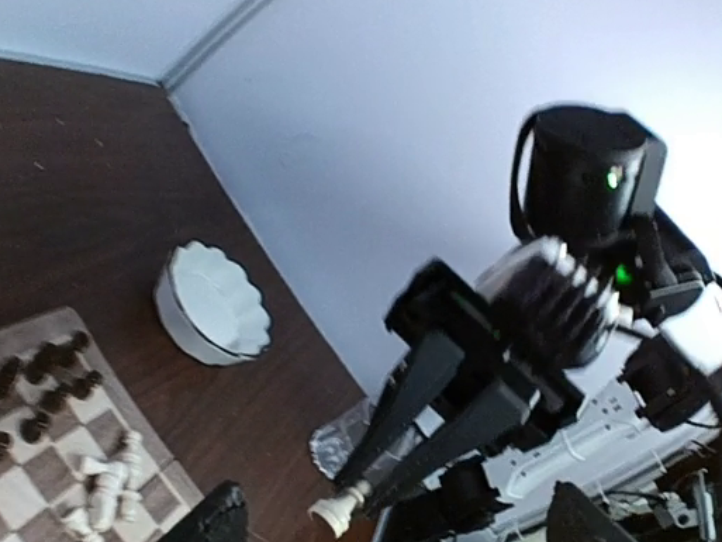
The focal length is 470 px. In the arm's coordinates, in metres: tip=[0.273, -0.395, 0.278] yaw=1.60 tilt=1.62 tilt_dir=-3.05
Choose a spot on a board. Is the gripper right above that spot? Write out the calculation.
Board: at (33, 493)
Spot straight below the gripper: below the image
Error right in the image: about -0.037 m
Error up in the image: about 0.073 m
Image right, in the arm's axes = (cos(yaw), sin(yaw)) = (cos(1.60), sin(1.60)) = (-0.029, 1.000)
Image up, in the arm's axes = (-sin(yaw), cos(yaw)) = (-1.000, -0.029)
Move = error right * image right + error up * image up = -0.037 * (-0.029, 1.000) + 0.073 * (-1.000, -0.029) = (-0.072, -0.039) m
Goal = tip + move = (0.273, -0.395) + (-0.072, -0.039) = (0.201, -0.434) m
Length of the move = sqrt((-0.072)^2 + (-0.039)^2) = 0.082 m
Lined up (within 0.02 m)? 0.082 >= 0.02, so no
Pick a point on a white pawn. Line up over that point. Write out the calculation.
White pawn: at (76, 521)
Spot straight below the gripper: below the image
Error right in the image: about -0.007 m
Error up in the image: about 0.075 m
Image right, in the arm's axes = (cos(yaw), sin(yaw)) = (cos(1.60), sin(1.60)) = (-0.029, 1.000)
Image up, in the arm's axes = (-sin(yaw), cos(yaw)) = (-1.000, -0.029)
Move = error right * image right + error up * image up = -0.007 * (-0.029, 1.000) + 0.075 * (-1.000, -0.029) = (-0.075, -0.009) m
Goal = tip + move = (0.273, -0.395) + (-0.075, -0.009) = (0.198, -0.404) m
Length of the move = sqrt((-0.075)^2 + (-0.009)^2) = 0.076 m
Already lined up (within 0.02 m)? 0.076 >= 0.02, so no
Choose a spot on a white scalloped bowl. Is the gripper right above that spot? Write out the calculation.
White scalloped bowl: at (214, 314)
Spot straight below the gripper: below the image
Error right in the image: about -0.011 m
Error up in the image: about 0.372 m
Image right, in the arm's axes = (cos(yaw), sin(yaw)) = (cos(1.60), sin(1.60)) = (-0.029, 1.000)
Image up, in the arm's axes = (-sin(yaw), cos(yaw)) = (-1.000, -0.029)
Move = error right * image right + error up * image up = -0.011 * (-0.029, 1.000) + 0.372 * (-1.000, -0.029) = (-0.372, -0.022) m
Goal = tip + move = (0.273, -0.395) + (-0.372, -0.022) = (-0.099, -0.417) m
Length of the move = sqrt((-0.372)^2 + (-0.022)^2) = 0.373 m
Lined up (within 0.02 m)? 0.373 >= 0.02, so no
